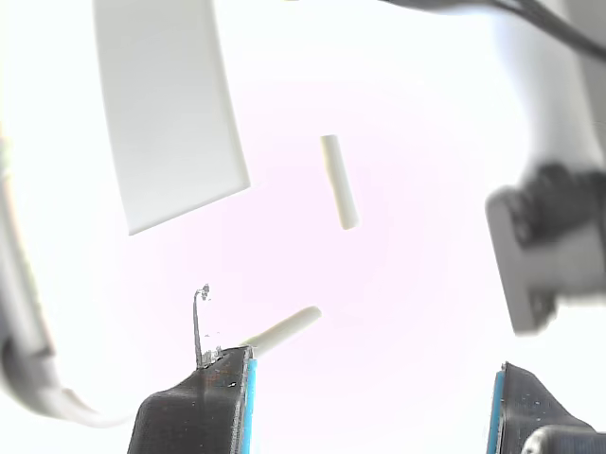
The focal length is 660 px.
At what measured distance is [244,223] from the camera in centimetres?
30.1

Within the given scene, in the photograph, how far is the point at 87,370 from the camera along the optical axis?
0.229m

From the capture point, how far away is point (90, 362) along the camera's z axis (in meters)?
0.230

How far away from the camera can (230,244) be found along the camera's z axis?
29.3 centimetres

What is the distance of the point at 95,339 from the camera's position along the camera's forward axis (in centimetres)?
23.4

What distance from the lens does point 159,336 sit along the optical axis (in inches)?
10.08

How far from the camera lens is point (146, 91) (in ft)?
0.875
